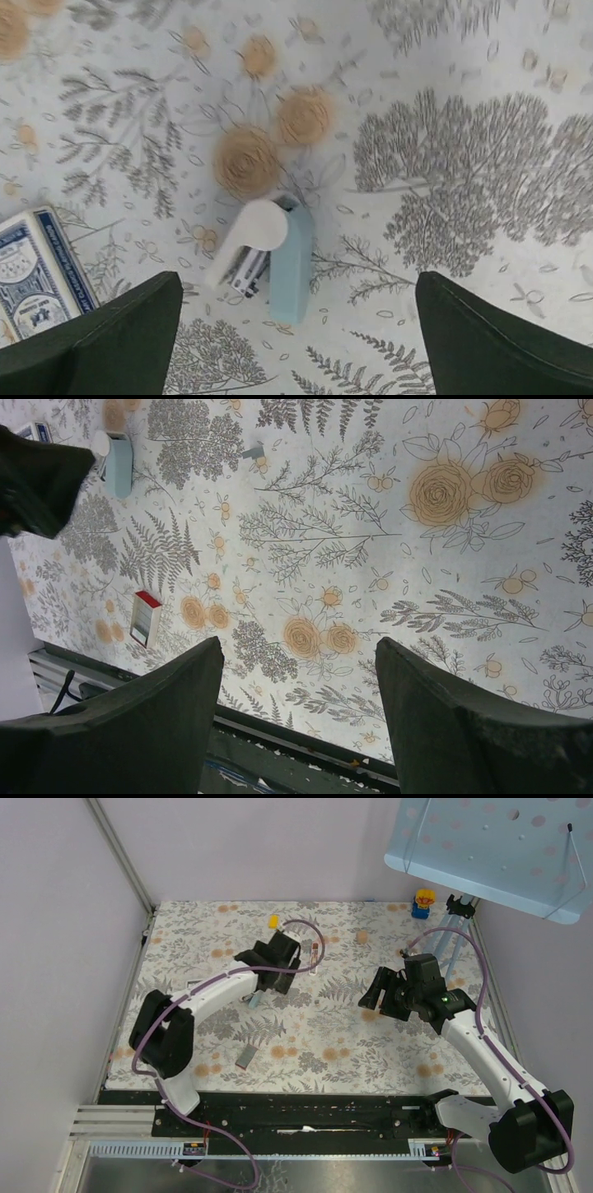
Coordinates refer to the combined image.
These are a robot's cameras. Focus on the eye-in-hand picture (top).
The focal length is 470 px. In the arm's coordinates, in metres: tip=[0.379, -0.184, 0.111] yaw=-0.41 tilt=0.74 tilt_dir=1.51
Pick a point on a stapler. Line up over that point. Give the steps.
Stapler: pixel (291, 266)
Where the gripper would land: (359, 219)
Gap right in the image ≈ -0.031 m
Gap up in the image ≈ -0.022 m
Image right, in the arm's axes = (cos(yaw), sin(yaw)) = (cos(-0.41), sin(-0.41)) = (0.917, -0.399)
Image up, in the arm's axes = (-sin(yaw), cos(yaw)) = (0.399, 0.917)
Move = gap right × image right + gap up × image up = -0.031 × (0.917, -0.399) + (-0.022) × (0.399, 0.917) = (-0.037, -0.008) m
New position = tip + move = (0.379, -0.184) + (-0.037, -0.008) = (0.342, -0.192) m
Length of the move = √((-0.037)² + (-0.008)²) = 0.038 m
Already lined up (within 0.02 m)? 0.038 ≥ 0.02, so no
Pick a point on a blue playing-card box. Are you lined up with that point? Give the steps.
Blue playing-card box: pixel (29, 277)
Where the gripper would land: (359, 219)
Gap right in the image ≈ -0.212 m
Gap up in the image ≈ -0.049 m
Image right, in the arm's axes = (cos(yaw), sin(yaw)) = (cos(-0.41), sin(-0.41)) = (0.917, -0.399)
Image up, in the arm's axes = (-sin(yaw), cos(yaw)) = (0.399, 0.917)
Move = gap right × image right + gap up × image up = -0.212 × (0.917, -0.399) + (-0.049) × (0.399, 0.917) = (-0.214, 0.040) m
New position = tip + move = (0.379, -0.184) + (-0.214, 0.040) = (0.165, -0.144) m
Length of the move = √((-0.214)² + 0.040²) = 0.218 m
Lined up (within 0.02 m)? 0.218 ≥ 0.02, so no
